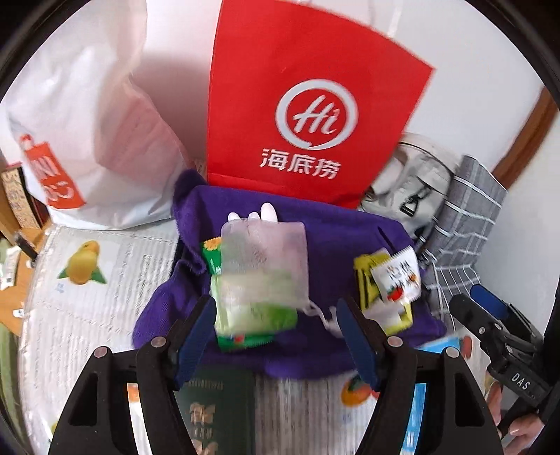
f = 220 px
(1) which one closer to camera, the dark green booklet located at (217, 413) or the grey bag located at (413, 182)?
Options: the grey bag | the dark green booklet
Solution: the dark green booklet
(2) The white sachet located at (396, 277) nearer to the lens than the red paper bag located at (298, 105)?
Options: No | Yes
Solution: No
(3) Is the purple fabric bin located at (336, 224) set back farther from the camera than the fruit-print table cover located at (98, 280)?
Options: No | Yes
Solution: Yes
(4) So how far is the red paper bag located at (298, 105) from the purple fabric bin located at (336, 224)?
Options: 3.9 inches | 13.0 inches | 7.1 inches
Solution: 7.1 inches
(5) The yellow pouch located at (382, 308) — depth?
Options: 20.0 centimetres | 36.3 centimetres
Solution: 20.0 centimetres
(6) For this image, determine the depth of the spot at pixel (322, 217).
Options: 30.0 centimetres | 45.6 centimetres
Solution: 30.0 centimetres
